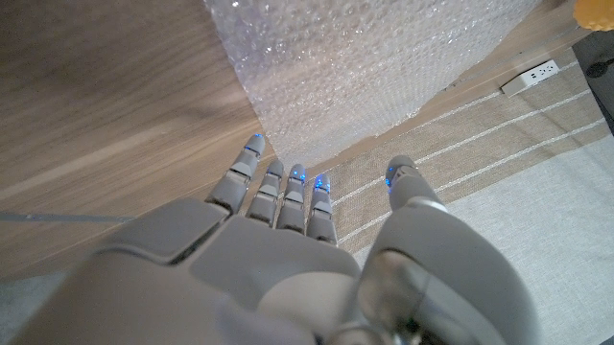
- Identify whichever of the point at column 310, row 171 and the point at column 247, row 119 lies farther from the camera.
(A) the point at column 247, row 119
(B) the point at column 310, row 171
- B
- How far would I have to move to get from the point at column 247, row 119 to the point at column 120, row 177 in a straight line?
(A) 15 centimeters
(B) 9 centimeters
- A
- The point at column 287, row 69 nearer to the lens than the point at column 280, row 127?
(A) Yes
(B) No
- A
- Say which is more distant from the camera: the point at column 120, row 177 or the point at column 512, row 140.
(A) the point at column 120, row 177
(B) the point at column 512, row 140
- B
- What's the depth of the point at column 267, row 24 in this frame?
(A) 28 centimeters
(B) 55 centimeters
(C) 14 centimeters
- C
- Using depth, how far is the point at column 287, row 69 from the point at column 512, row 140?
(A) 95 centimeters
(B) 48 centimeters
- A
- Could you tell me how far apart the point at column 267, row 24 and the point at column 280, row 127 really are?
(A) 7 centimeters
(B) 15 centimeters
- B
